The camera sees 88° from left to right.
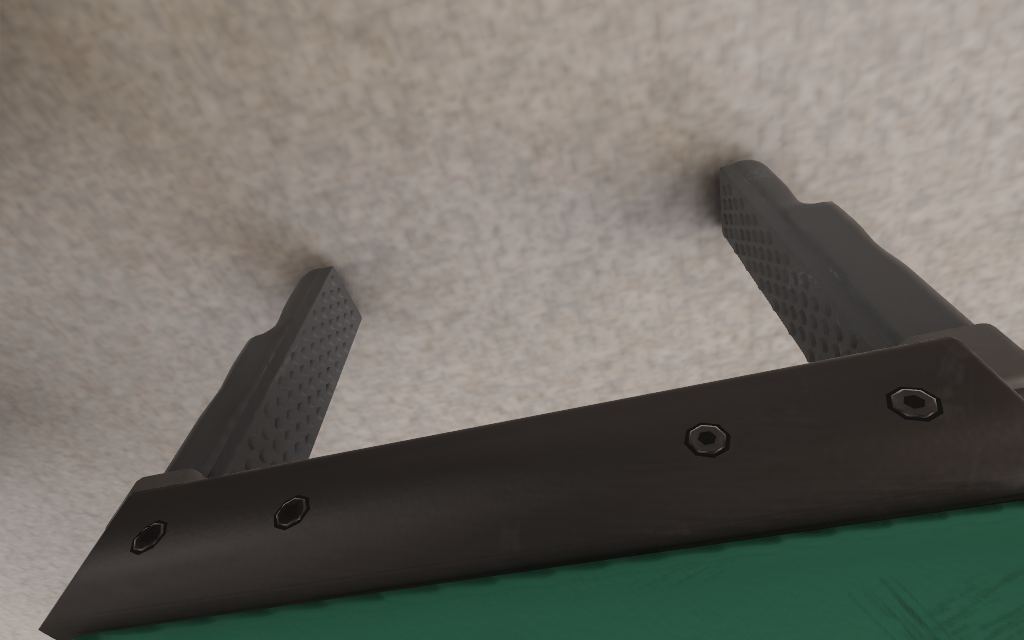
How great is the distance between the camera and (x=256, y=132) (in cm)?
13.4

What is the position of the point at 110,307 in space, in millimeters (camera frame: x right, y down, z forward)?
(-125, -4, 166)

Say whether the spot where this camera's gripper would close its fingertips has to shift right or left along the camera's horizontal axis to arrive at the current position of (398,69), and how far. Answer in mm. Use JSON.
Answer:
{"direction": "left", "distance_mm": 30}

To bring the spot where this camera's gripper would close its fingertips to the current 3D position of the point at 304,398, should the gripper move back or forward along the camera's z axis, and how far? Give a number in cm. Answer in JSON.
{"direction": "back", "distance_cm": 2.6}

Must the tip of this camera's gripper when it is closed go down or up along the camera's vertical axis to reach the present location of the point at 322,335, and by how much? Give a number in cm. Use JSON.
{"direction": "down", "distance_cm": 2.4}

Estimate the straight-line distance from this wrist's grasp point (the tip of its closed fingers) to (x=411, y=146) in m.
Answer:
0.041

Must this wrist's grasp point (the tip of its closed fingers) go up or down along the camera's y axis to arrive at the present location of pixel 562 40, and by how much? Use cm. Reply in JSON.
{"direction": "up", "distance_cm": 4.3}

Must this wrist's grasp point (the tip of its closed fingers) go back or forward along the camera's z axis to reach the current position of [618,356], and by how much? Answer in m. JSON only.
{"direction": "forward", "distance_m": 0.026}

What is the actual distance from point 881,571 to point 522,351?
13.6 centimetres

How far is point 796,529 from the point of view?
0.050 meters

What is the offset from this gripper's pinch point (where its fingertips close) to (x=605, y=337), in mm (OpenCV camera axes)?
(27, 26, 21)

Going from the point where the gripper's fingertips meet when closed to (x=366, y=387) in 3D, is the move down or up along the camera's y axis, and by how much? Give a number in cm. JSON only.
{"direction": "down", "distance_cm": 4.4}

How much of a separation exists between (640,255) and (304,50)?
0.329 ft

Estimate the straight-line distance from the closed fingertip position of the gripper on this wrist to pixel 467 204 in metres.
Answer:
0.020

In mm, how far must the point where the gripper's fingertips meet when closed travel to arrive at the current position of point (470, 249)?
15

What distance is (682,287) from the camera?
16.1cm

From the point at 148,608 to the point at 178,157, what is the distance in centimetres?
11.6

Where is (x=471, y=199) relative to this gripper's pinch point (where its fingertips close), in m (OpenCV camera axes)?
(-0.014, -0.012, -0.007)

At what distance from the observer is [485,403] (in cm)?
19.0

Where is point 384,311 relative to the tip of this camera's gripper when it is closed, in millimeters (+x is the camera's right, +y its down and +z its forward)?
(-43, 17, 15)
